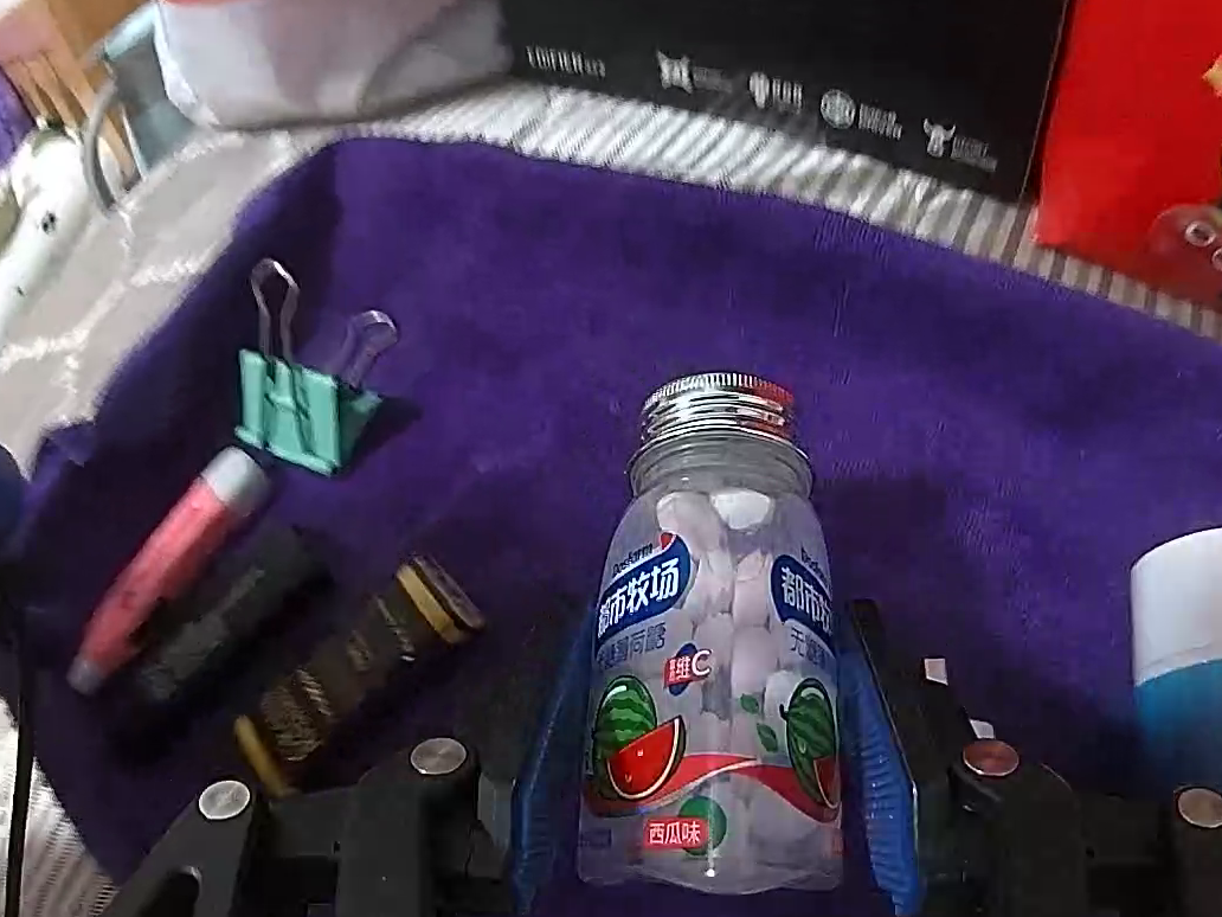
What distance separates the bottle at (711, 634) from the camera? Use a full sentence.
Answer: From the look of it, the bottle at (711, 634) is 9.3 cm from the camera.
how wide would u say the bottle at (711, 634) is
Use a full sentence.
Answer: The bottle at (711, 634) has a width of 3.6 cm.
